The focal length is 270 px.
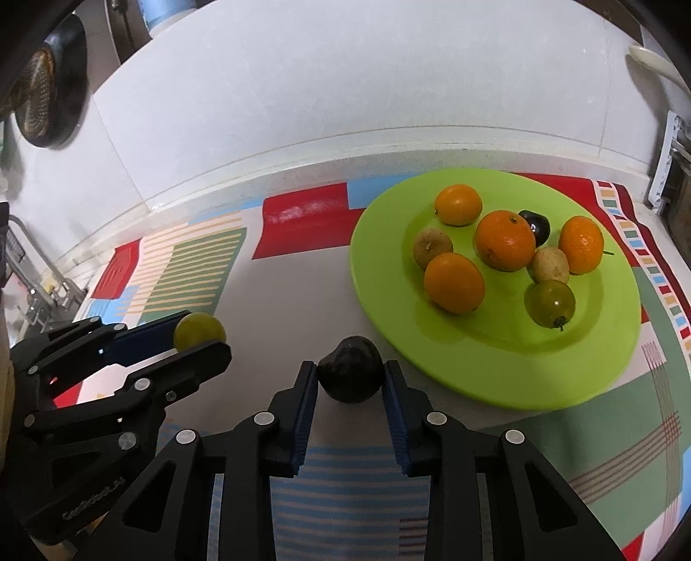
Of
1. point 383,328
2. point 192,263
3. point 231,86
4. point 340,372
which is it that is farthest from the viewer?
point 192,263

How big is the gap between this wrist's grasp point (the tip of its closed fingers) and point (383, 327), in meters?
0.03

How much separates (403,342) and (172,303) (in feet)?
0.67

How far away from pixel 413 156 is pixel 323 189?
90mm

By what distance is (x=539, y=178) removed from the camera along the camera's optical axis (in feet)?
0.65

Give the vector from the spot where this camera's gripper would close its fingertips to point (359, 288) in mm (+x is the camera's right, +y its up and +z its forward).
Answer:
(4, 41, 18)

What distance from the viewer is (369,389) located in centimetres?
10.8

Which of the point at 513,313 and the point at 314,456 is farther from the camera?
the point at 513,313

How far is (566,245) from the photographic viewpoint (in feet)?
0.42

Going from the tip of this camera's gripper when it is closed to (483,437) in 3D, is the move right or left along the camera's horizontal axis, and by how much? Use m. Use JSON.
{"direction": "right", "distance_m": 0.041}

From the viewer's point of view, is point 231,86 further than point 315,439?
Yes

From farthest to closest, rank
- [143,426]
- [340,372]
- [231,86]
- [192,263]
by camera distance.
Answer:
[192,263], [231,86], [340,372], [143,426]

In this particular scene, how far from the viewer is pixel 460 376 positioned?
0.11 meters

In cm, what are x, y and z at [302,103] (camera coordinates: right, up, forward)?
(-4.2, 17.2, 18.9)

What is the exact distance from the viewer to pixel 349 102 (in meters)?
0.19

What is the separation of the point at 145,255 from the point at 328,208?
24.9 centimetres

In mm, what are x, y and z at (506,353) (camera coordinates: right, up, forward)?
(79, -28, 115)

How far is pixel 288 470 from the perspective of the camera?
0.06m

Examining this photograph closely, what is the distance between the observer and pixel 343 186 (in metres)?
0.23

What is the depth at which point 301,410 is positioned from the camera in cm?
8.3

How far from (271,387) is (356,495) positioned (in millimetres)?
75

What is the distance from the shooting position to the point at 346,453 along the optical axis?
4.35 inches

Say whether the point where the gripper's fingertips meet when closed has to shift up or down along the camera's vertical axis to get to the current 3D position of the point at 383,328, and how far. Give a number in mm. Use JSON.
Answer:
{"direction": "up", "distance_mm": 21}

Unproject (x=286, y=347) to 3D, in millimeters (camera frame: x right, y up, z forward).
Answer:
(-37, -30, 154)

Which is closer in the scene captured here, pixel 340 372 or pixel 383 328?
pixel 340 372

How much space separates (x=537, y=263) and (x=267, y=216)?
0.749 ft

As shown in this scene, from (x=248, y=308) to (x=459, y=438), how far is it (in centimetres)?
15.9
